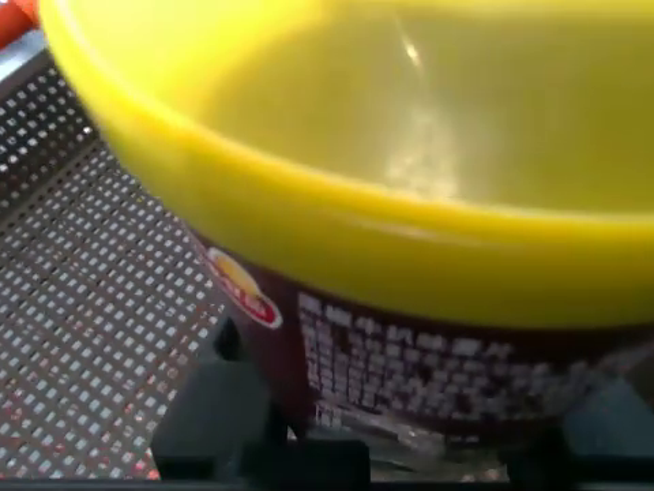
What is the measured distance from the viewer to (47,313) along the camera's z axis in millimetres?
366

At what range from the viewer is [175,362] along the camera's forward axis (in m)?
0.33

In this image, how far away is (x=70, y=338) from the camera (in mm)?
354

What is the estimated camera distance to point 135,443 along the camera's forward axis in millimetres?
308

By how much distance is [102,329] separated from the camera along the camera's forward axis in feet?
1.16

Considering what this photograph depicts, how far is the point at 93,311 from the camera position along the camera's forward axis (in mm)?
363

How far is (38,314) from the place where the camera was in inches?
14.44

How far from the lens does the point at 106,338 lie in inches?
13.78
